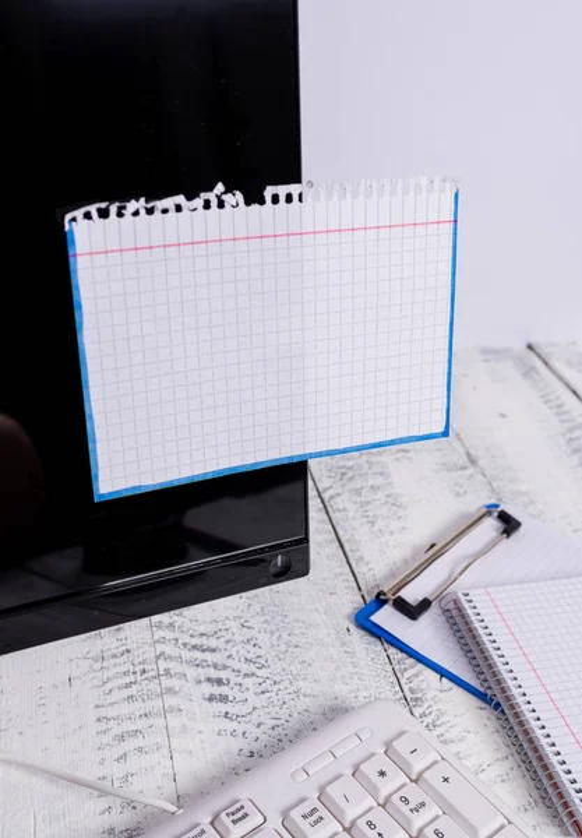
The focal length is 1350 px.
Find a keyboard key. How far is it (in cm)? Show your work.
Location: (412, 809)
Edge pixels: (395, 794), (429, 823)
Size in pixels = √((429 − 395)² + (823 − 794)²) = 45 px
Actual size ≈ 2.1 cm
Depth = focal length × actual size / size in pixels = 1350 × 2.1 / 45 = 63.0 cm
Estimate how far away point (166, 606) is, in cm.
75.8
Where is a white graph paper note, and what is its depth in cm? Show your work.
Location: (261, 326)
Edge pixels: (83, 370), (454, 281)
Size in pixels = √((454 − 83)² + (370 − 281)²) = 382 px
Actual size ≈ 19.5 cm
Depth = focal length × actual size / size in pixels = 1350 × 19.5 / 382 = 68.9 cm
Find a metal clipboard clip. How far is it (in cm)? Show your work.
Location: (440, 552)
Edge pixels: (392, 605), (508, 513)
Size in pixels = √((508 − 392)² + (605 − 513)²) = 148 px
Actual size ≈ 8.9 cm
Depth = focal length × actual size / size in pixels = 1350 × 8.9 / 148 = 81.2 cm
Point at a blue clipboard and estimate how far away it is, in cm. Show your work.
Location: (408, 650)
Edge pixels: (359, 611), (491, 703)
Size in pixels = √((491 − 359)² + (703 − 611)²) = 161 px
Actual size ≈ 9.2 cm
Depth = focal length × actual size / size in pixels = 1350 × 9.2 / 161 = 77.1 cm
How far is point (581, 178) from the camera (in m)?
1.072
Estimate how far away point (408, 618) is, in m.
0.759
